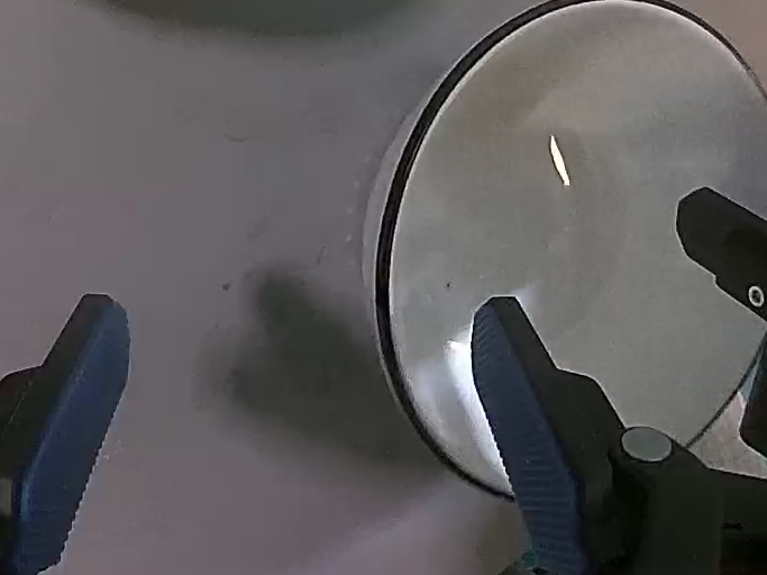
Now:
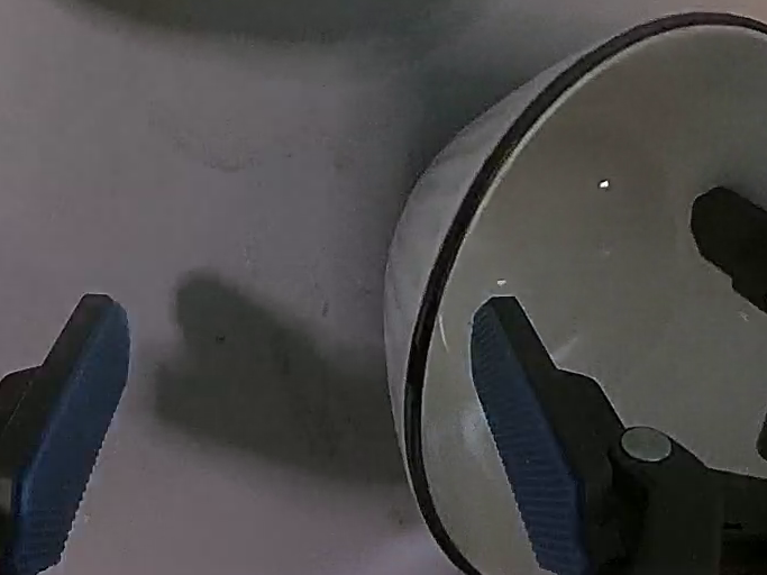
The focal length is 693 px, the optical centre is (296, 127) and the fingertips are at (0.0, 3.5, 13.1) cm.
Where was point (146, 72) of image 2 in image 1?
[163, 61]
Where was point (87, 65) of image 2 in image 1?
[116, 58]
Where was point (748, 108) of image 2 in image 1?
[659, 80]
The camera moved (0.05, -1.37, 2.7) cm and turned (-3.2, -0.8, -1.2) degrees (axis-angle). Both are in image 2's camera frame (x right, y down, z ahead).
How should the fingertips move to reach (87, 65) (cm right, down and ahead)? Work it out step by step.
Same point in image 1: (116, 58)
Lens distortion: small
Corrected for the turn = (116, 58) rotated by (3.2, 0.8, 1.2) degrees = (127, 15)
Parallax in y = 15 - 65 = -50 px
Pixels from centre = 15 - 127 = -112 px
Depth = (focal length * move down - pixels from centre * move ahead) / parallax = (693 * (-1.37) - (-112) * 2.7) / (-50) = (-949.41 - (-302.4)) / (-50) = -647.01 / (-50) = 12.9 cm
Right of the camera = (x - centre x) * depth / focal length = (87 - 296) * 12.9 / 693 = -3.9 cm
Down from the camera = (y - centre y) * depth / focal length = (65 - 127) * 12.9 / 693 = -1.2 cm
Offset = (right, down, depth) - fingertips = (-3.9, -1.2, 12.9) - (0.0, 3.5, 13.1) = (-3.9, -4.7, -0.2) cm
Between the fingers? no
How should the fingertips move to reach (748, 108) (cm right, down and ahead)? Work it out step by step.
Same point in image 1: (659, 80)
Lens distortion: too large to triangulate
Depth: about 11.4 cm
Right of the camera: about 8.8 cm
Down from the camera: about -0.4 cm
Offset = (right, down, depth) - fingertips = (8.8, -0.4, 11.4) - (0.0, 3.5, 13.1) = (8.8, -3.9, -1.7) cm
Between the fingers? no
